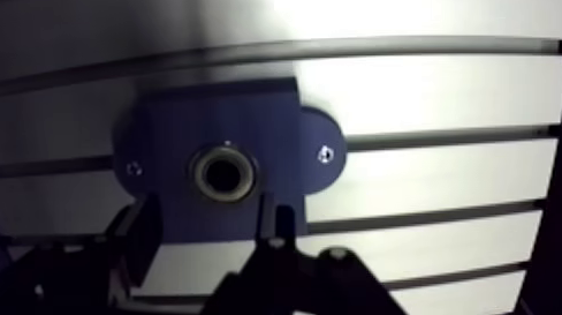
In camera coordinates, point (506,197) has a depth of 24.0 centimetres.
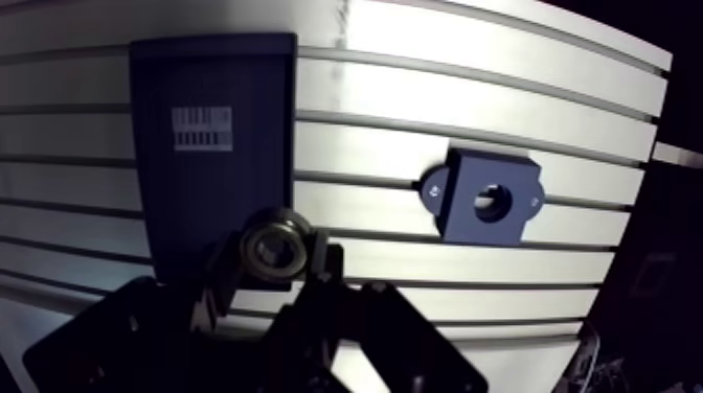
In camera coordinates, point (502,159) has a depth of 30.7 centimetres.
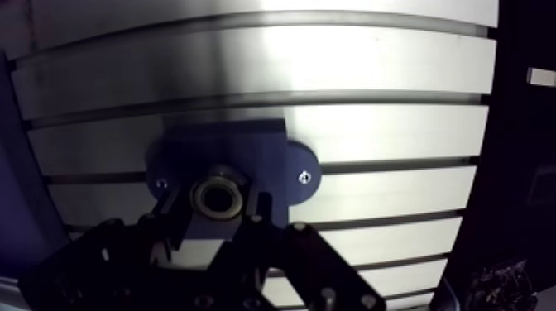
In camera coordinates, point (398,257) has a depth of 25.6 centimetres.
